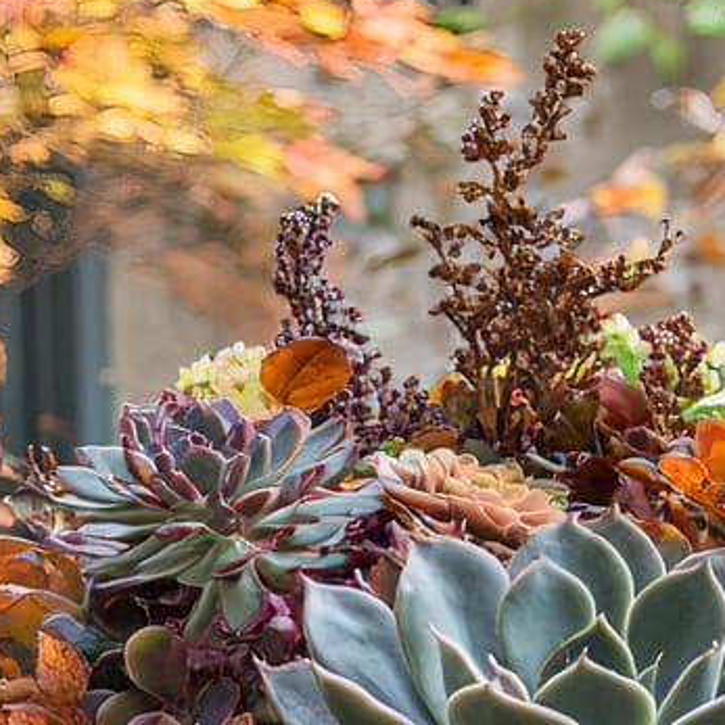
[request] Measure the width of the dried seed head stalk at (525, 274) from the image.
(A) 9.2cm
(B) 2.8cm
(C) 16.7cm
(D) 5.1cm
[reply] (A) 9.2cm
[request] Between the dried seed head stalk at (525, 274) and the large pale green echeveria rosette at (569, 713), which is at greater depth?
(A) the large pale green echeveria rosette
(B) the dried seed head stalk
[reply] (B) the dried seed head stalk
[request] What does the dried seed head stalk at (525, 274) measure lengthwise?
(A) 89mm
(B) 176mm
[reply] (B) 176mm
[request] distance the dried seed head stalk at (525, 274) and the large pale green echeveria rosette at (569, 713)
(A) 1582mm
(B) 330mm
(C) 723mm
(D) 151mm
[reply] (B) 330mm
